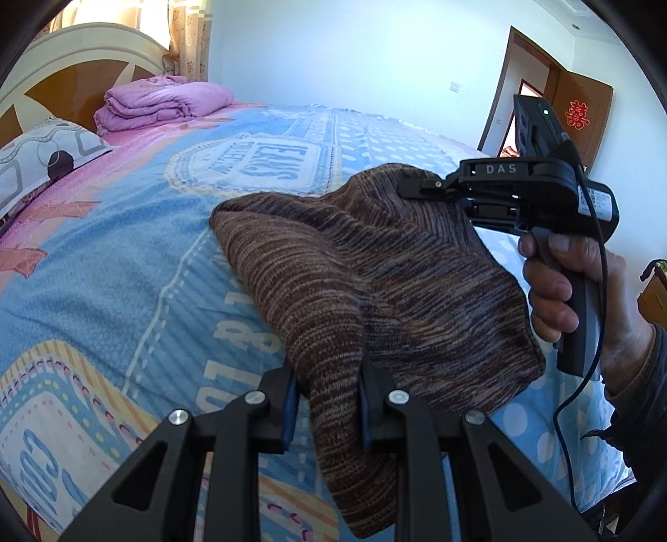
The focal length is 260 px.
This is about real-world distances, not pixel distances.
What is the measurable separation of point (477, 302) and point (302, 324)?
0.403 ft

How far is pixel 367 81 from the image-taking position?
5.195 feet

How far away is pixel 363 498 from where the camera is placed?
0.238 ft

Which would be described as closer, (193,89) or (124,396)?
(124,396)

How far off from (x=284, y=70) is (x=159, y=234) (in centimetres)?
214.0

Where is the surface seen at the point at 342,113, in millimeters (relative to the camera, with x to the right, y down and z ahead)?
(78, -788, 989)

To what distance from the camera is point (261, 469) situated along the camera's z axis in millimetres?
105

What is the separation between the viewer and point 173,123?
0.58 metres

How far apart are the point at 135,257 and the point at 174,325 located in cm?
9.3

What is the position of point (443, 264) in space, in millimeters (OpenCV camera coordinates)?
(81, -14, 162)

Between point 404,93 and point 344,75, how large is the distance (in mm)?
527

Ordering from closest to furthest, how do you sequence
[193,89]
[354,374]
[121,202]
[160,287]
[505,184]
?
[354,374] → [505,184] → [160,287] → [121,202] → [193,89]

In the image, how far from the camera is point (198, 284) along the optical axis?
0.583 feet

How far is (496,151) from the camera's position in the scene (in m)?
3.06

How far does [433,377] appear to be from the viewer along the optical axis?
12.5 centimetres

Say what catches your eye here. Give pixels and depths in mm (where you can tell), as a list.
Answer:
- open door (592,99)
- patterned pillow (37,154)
- blue bed cover (124,259): 178 mm
- brown striped knit garment (375,267): 158 mm
- wooden cabinet (655,292)
- folded purple blanket (163,102): 564 mm

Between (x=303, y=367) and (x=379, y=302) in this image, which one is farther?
(x=379, y=302)

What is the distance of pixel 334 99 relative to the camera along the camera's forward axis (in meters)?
1.70
